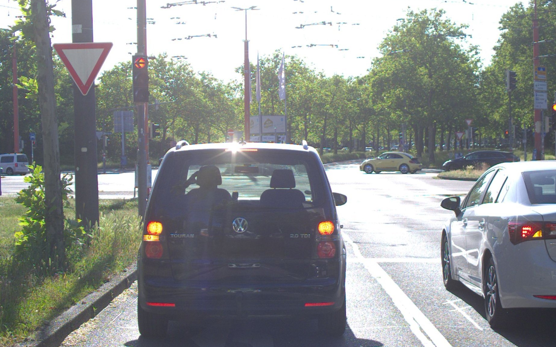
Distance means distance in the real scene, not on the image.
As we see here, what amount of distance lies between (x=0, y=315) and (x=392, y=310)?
12.5 feet

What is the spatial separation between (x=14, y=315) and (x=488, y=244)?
4262 mm

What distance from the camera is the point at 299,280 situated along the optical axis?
7.97 meters

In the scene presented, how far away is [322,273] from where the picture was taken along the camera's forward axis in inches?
315

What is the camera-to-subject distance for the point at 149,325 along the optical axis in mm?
8422

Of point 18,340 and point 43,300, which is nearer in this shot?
point 18,340

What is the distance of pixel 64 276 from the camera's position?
37.1 ft

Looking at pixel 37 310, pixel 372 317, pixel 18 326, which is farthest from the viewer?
pixel 372 317

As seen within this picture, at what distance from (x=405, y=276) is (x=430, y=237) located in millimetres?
6435

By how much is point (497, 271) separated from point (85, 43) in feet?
24.4

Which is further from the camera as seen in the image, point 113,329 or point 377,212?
point 377,212

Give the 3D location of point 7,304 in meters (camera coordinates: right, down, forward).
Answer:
(-2.27, 1.10, 8.71)

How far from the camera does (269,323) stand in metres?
8.90

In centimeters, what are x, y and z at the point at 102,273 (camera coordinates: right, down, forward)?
(-202, 115, 1194)

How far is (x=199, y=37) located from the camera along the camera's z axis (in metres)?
33.1

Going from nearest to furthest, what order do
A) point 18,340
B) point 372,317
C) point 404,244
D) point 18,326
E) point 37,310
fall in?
1. point 18,340
2. point 18,326
3. point 37,310
4. point 372,317
5. point 404,244

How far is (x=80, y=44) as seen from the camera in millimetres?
14555

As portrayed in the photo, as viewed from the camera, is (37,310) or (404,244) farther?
(404,244)

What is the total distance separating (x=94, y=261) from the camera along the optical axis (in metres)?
12.8

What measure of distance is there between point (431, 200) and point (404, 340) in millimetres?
27405

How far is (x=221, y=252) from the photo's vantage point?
801cm

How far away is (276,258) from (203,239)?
23.5 inches

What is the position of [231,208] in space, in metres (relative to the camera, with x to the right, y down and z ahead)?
(-0.44, 0.32, 9.72)
